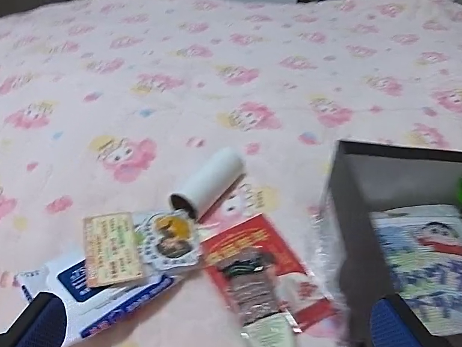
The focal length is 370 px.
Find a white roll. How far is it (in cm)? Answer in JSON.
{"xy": [212, 184], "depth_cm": 42.1}
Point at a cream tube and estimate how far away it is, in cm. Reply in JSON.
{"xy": [266, 322], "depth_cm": 30.2}
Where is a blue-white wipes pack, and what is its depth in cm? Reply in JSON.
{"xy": [97, 310], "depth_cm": 29.6}
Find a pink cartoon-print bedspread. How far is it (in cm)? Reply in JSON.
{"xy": [157, 87], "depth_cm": 63.6}
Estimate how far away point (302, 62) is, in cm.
78.5
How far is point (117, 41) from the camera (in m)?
0.85
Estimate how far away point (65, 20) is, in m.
1.04
